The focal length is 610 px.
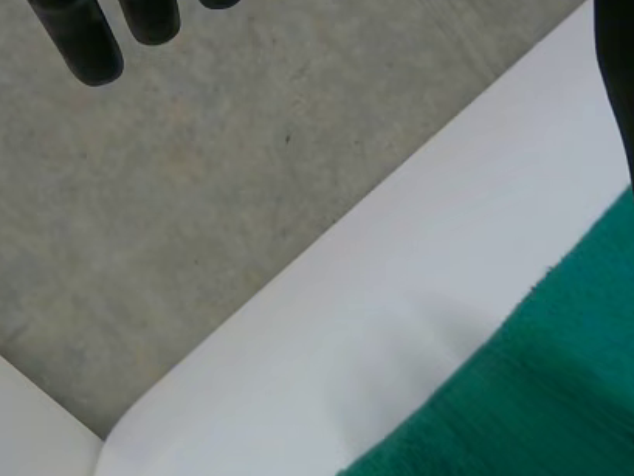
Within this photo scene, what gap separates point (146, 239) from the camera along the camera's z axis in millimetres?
623

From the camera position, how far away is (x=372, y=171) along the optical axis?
646 millimetres

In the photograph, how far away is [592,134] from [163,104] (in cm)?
39.4

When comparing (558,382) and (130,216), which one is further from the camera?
(130,216)

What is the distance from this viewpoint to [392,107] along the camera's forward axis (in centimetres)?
63.4

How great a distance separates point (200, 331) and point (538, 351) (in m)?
0.450

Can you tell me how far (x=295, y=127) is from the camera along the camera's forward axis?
0.623 meters

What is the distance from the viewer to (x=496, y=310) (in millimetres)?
316

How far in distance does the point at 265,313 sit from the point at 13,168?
0.279 m

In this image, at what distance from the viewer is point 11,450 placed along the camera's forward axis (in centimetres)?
52.3

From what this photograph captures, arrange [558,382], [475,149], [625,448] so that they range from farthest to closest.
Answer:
[475,149]
[558,382]
[625,448]

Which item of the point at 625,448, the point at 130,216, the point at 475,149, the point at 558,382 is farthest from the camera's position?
the point at 130,216

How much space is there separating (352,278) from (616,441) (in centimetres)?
29.4

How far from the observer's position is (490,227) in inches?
15.39

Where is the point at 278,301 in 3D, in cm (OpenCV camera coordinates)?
(-3.6, 6.0, 58.0)

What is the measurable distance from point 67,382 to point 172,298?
0.460 feet

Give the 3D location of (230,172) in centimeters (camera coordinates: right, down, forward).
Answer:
(-8.8, -6.7, 62.2)

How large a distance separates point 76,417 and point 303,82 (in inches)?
16.64

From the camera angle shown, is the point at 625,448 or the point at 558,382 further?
the point at 558,382

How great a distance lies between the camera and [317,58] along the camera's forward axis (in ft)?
2.001

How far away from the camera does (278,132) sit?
620mm

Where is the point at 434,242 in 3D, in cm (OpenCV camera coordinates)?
(8.4, 0.3, 43.3)

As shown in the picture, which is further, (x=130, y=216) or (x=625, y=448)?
(x=130, y=216)
